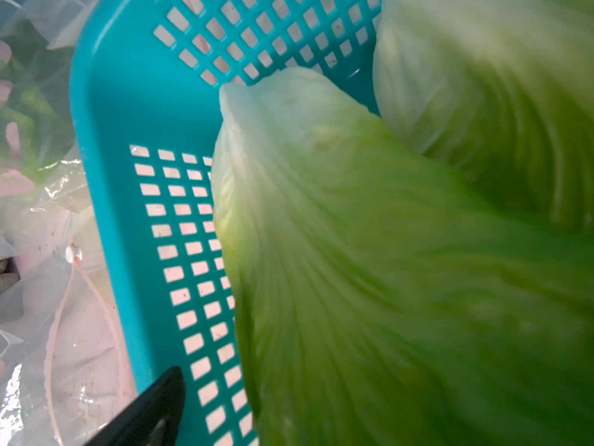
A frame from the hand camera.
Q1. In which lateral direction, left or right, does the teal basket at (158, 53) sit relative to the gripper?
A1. left

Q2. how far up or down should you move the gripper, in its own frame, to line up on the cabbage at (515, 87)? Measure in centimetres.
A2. up: 9.0 centimetres

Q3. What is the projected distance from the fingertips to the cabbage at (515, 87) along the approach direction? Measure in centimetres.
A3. 1.5 centimetres

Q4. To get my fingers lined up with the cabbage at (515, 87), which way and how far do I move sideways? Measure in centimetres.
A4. right: 5.7 centimetres

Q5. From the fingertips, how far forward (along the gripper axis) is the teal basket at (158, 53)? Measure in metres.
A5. 0.080 metres

